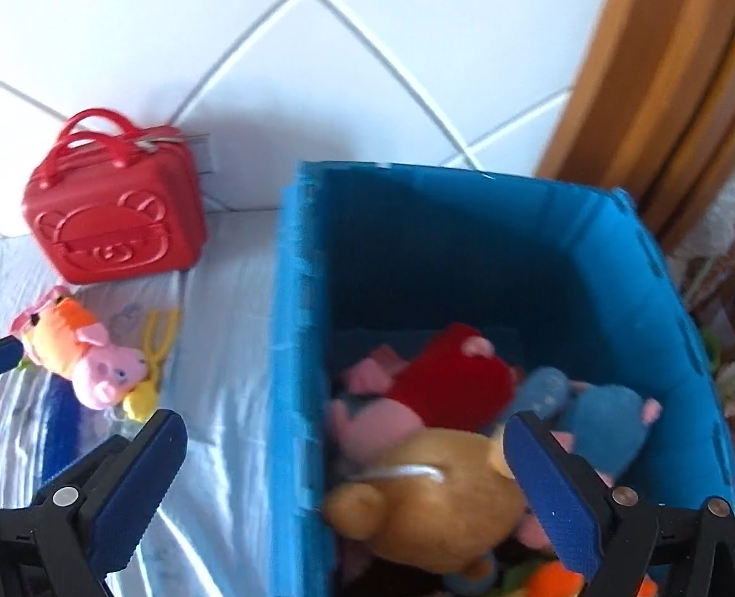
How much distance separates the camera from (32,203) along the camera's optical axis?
39.1 centimetres

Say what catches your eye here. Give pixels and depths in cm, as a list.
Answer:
- yellow plastic toy (152,367): 50.0 cm
- blue storage crate (303,373): 23.2 cm
- tan teddy bear (435,505): 19.7 cm
- red plush (447,380): 33.8 cm
- orange-and-pink pig plush (83,348): 42.7 cm
- red bear-faced case (115,216): 46.0 cm

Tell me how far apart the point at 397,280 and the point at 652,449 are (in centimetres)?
38.3

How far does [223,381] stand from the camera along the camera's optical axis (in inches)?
20.40

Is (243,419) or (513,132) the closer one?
(243,419)

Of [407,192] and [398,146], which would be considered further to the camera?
[398,146]

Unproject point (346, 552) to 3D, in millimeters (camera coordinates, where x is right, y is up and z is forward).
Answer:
(-17, -245, 314)

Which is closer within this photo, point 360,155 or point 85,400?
point 85,400

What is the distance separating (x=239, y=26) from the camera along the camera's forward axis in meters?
0.420

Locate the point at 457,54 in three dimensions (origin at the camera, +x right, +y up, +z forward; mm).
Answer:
(145, 378, 501)

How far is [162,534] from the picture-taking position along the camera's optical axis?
0.383m

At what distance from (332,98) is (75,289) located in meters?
0.570

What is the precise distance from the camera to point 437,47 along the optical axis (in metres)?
0.489

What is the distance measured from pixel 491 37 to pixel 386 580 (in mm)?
709

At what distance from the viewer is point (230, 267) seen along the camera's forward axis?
24.79 inches

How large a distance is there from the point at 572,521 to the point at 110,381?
0.540 meters

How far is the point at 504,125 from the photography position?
0.623 meters

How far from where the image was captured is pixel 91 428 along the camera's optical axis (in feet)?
1.450
